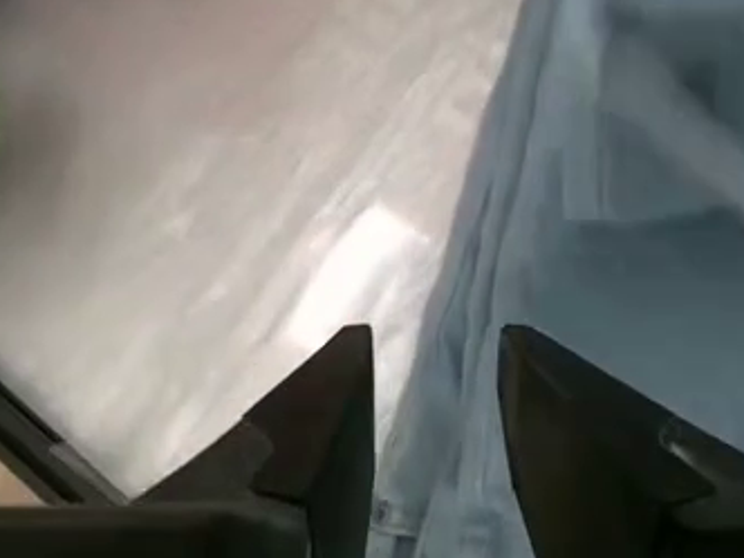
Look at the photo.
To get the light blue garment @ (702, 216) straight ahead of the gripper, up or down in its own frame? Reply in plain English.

Move the gripper down.

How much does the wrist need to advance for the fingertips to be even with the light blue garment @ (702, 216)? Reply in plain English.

209 millimetres along the approach axis.

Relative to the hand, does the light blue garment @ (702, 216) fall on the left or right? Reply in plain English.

Right!

